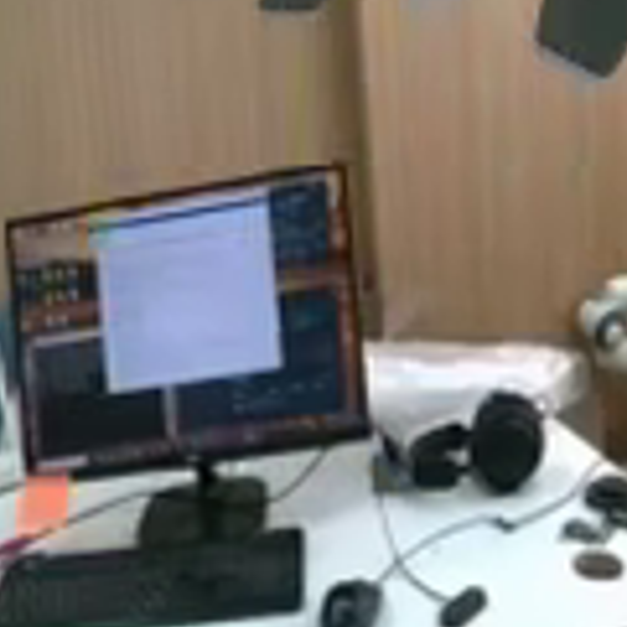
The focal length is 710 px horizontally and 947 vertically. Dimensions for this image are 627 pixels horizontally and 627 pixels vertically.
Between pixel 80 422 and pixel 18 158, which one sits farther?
pixel 18 158

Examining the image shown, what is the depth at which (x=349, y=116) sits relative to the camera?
9.082 feet

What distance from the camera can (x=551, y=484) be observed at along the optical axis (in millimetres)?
1083

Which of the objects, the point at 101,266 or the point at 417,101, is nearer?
the point at 101,266

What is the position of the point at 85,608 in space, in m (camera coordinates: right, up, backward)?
(-0.291, -0.283, -0.906)

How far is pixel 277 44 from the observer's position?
8.870 feet

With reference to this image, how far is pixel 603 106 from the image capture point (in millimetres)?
2662

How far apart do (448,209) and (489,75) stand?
0.39 meters

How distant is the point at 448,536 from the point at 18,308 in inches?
26.98

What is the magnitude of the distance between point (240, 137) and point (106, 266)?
1.73 metres

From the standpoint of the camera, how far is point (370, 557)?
97.1cm

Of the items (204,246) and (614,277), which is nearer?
(204,246)

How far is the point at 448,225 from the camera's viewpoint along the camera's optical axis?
259.3cm

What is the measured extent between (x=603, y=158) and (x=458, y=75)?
0.61m

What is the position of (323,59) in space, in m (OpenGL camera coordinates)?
(0.039, 0.746, -2.730)

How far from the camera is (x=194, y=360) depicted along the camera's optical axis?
1070 millimetres

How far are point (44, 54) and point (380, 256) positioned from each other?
4.602 ft

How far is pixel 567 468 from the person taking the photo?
1.12m

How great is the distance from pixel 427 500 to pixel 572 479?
214 millimetres

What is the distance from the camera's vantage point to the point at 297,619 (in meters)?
0.87

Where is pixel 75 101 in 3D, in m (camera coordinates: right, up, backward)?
(-0.919, 0.618, -2.645)
